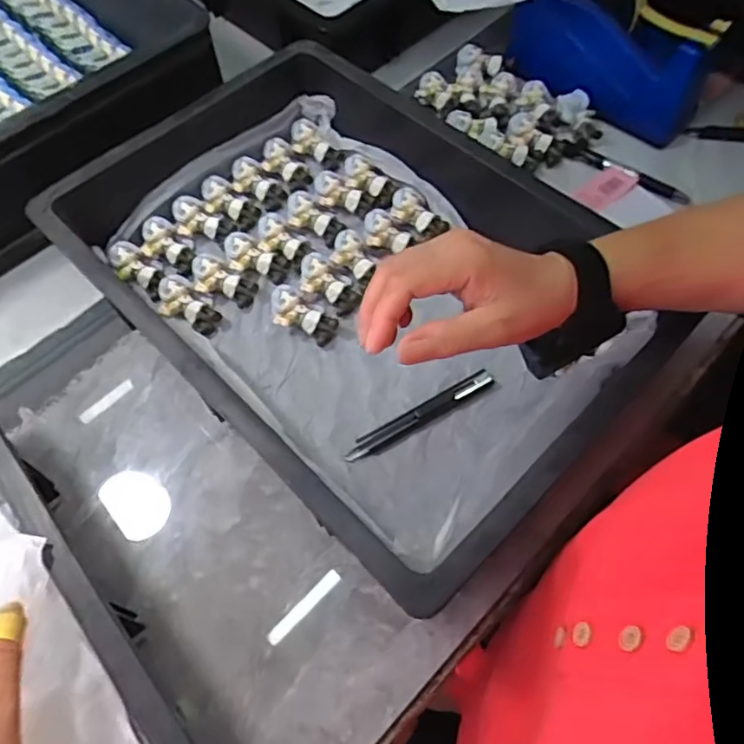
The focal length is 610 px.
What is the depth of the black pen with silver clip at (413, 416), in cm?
48.9
